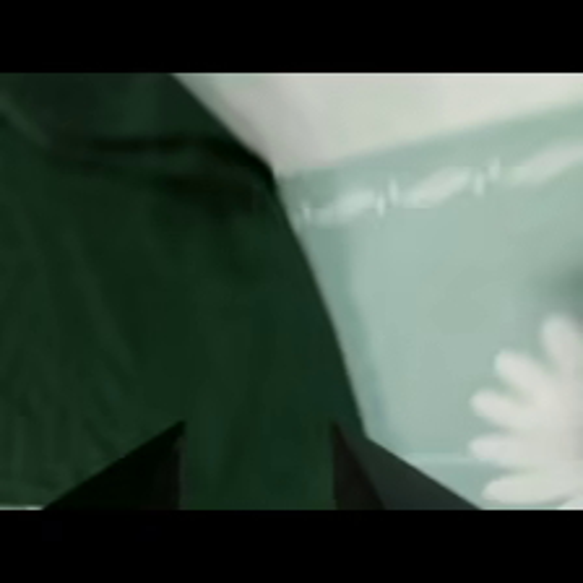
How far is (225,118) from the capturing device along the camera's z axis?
25.4 cm

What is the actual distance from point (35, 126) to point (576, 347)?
26.6cm

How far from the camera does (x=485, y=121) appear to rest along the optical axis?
210 mm

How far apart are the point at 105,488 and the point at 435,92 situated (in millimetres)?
174

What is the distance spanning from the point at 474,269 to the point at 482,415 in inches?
2.46

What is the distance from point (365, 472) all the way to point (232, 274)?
0.470 feet

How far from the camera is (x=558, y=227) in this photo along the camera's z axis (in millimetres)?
211

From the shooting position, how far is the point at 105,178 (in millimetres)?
293

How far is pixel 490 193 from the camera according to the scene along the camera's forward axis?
21.7cm

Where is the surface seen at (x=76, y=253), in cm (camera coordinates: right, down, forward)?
(-9.4, -3.8, 32.0)

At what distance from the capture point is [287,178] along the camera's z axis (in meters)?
0.250

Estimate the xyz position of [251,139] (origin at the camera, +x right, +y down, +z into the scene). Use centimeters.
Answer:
(-0.1, -7.8, 25.1)

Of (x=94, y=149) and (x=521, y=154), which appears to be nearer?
(x=521, y=154)

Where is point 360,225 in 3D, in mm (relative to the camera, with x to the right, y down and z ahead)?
(44, -40, 243)

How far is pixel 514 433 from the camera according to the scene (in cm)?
24.5

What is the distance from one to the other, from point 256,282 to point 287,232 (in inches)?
1.14

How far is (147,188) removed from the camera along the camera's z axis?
0.932ft

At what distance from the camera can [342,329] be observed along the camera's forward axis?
264 millimetres

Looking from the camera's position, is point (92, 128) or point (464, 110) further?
point (92, 128)

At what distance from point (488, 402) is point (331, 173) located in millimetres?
113
